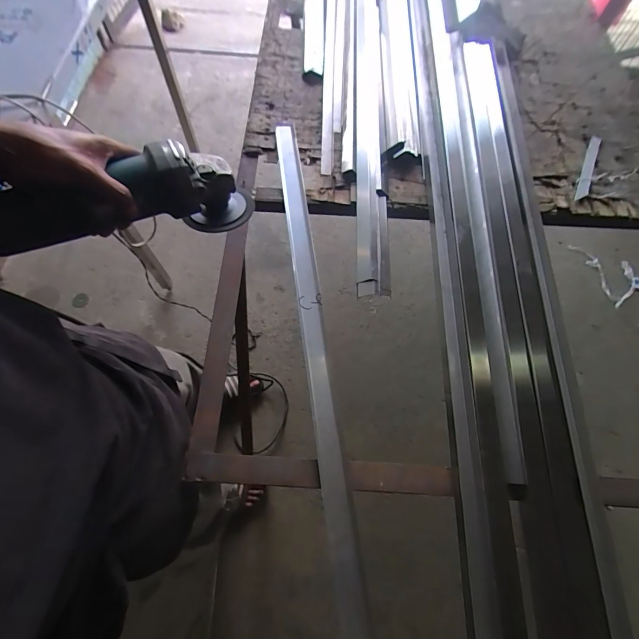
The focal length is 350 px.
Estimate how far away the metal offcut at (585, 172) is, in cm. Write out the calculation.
Edge pixels: (595, 136), (579, 201)
Real size ≈ 14.0 cm
Size in the image = sqrt((595 - 579)^2 + (201 - 136)^2) = 67 px
Distance = focal length * real size / size in the image = 350 * 14.0 / 67 = 73.1 cm
